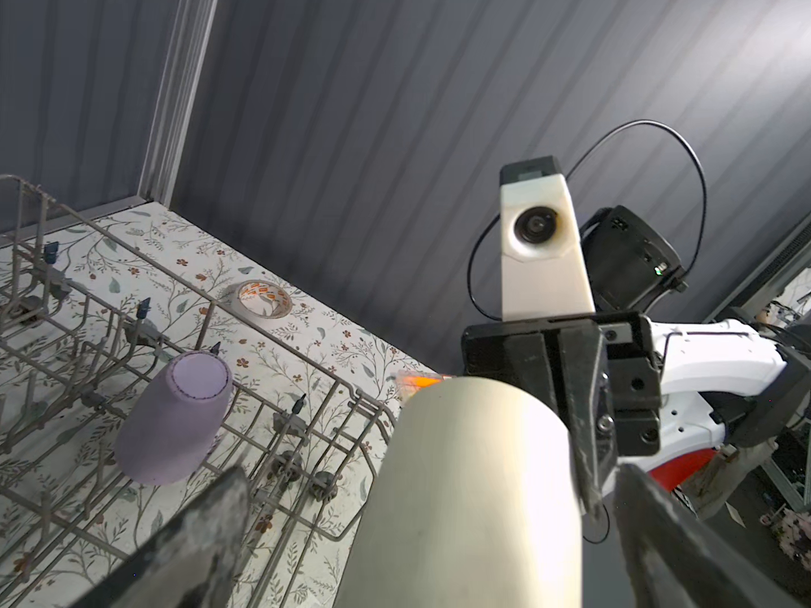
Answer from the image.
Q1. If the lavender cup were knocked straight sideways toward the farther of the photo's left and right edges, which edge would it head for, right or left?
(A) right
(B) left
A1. A

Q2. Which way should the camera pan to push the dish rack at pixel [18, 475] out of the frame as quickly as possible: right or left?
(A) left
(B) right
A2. B

